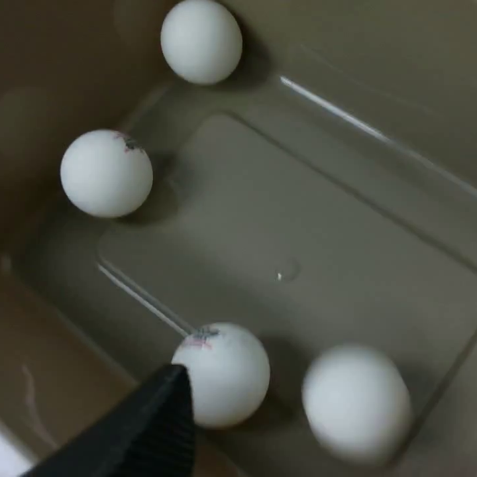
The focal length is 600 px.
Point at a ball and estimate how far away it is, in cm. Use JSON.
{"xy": [201, 32], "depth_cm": 28.7}
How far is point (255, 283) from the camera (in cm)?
27.9
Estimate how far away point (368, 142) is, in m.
0.299
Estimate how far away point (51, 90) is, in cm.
27.6
